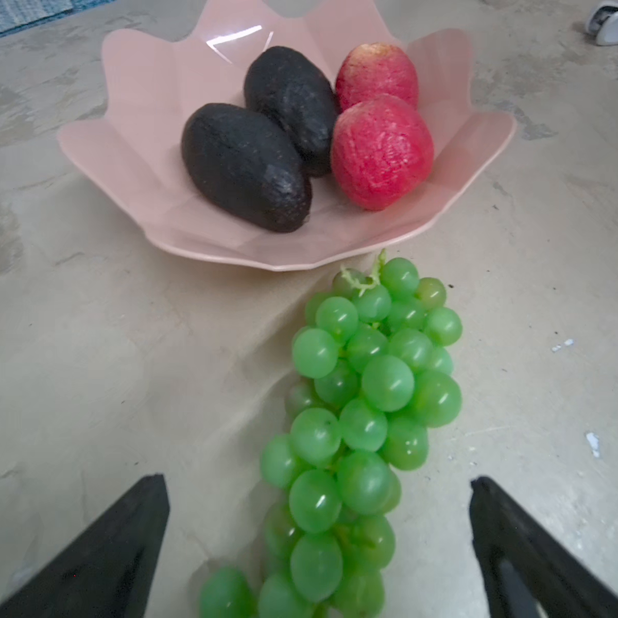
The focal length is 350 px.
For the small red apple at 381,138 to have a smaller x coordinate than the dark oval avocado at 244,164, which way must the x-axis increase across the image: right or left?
Left.
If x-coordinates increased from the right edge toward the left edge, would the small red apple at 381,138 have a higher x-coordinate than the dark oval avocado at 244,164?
No.
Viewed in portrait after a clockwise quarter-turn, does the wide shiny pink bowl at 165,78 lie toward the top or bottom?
Top.
